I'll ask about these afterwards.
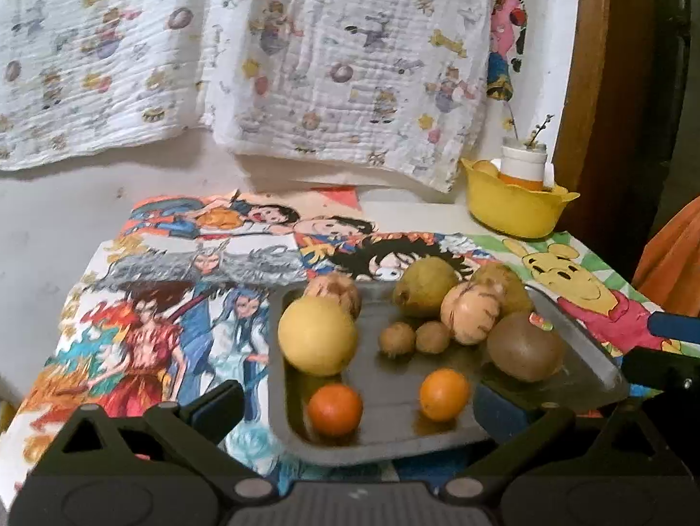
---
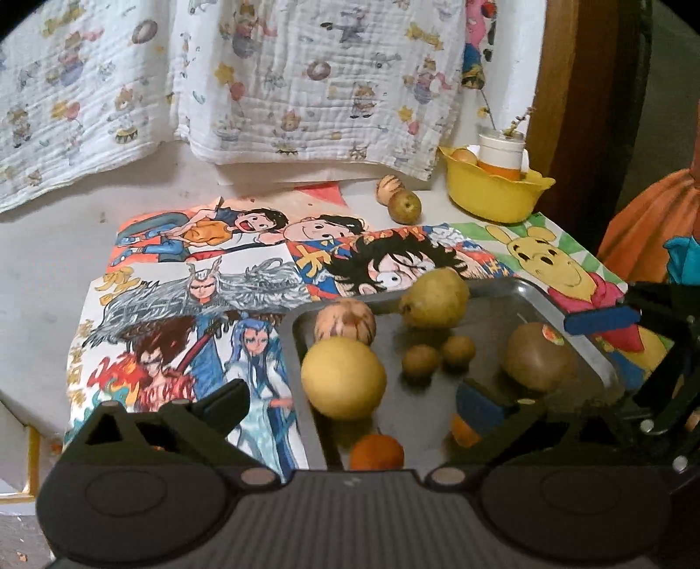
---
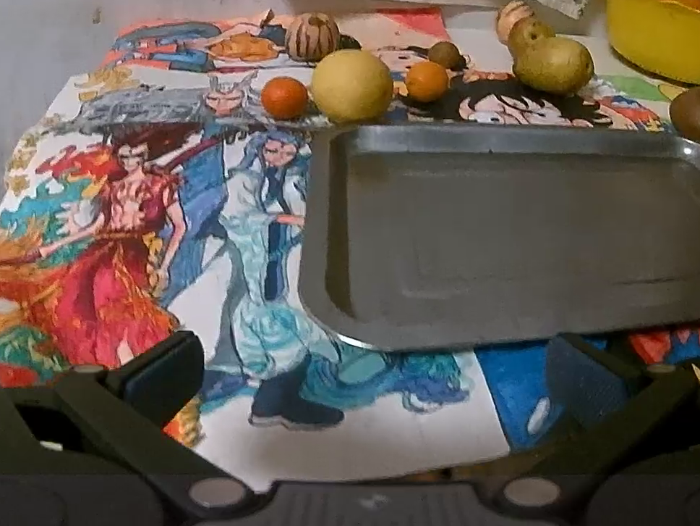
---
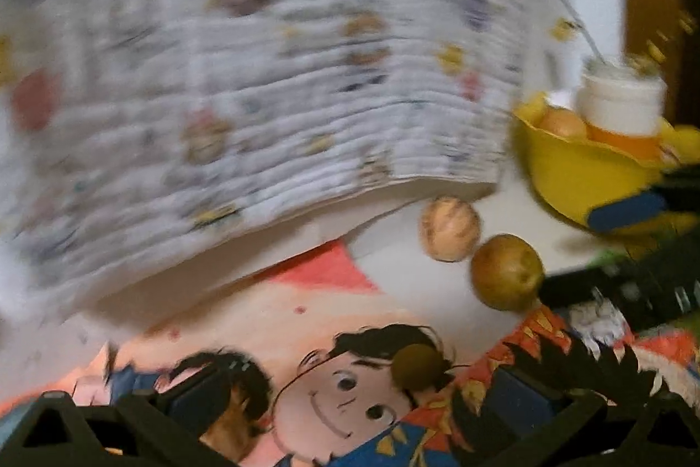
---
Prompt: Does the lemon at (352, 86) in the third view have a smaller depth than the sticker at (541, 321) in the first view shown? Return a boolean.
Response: false

